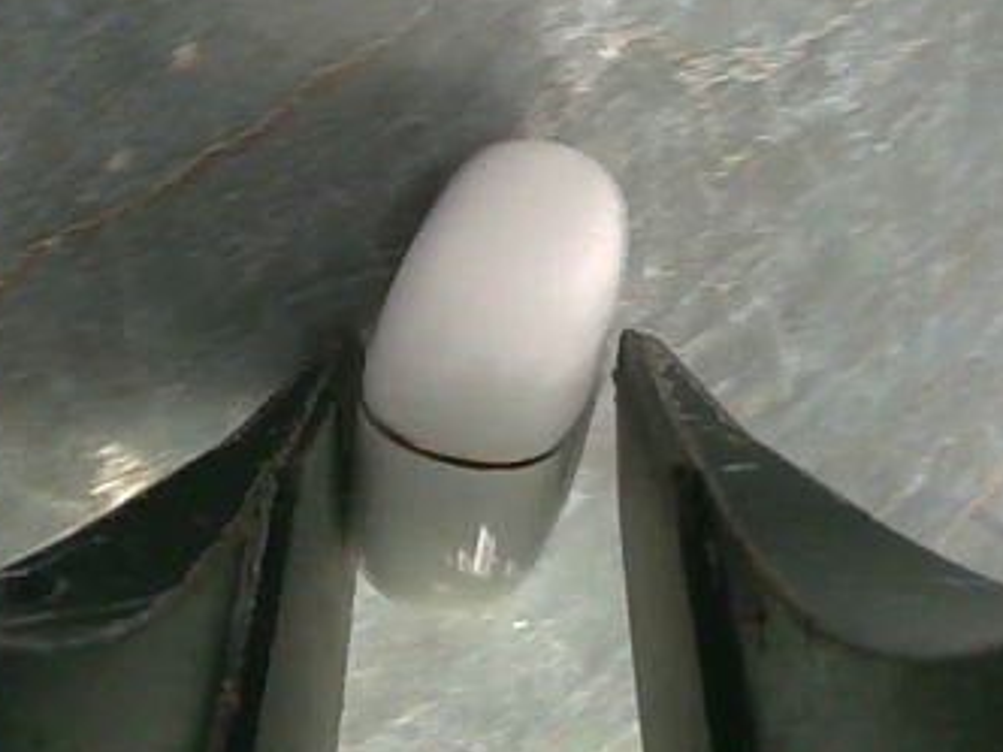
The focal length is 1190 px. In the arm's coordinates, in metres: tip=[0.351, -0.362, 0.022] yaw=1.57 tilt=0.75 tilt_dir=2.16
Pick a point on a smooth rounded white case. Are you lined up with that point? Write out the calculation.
Smooth rounded white case: pixel (503, 243)
Going straight down, the gripper lands at: (489, 362)
Error right in the image ≈ -0.005 m
Error up in the image ≈ 0.024 m
Image right, in the arm's axes = (cos(yaw), sin(yaw)) = (cos(1.57), sin(1.57)) = (0.001, 1.000)
Image up, in the arm's axes = (-sin(yaw), cos(yaw)) = (-1.000, 0.001)
Move = error right * image right + error up * image up = -0.005 * (0.001, 1.000) + 0.024 * (-1.000, 0.001) = (-0.024, -0.005) m
New position = tip + move = (0.351, -0.362) + (-0.024, -0.005) = (0.327, -0.367) m
Length of the move = sqrt((-0.024)^2 + (-0.005)^2) = 0.025 m
Lined up (within 0.02 m)? 0.025 >= 0.02, so no
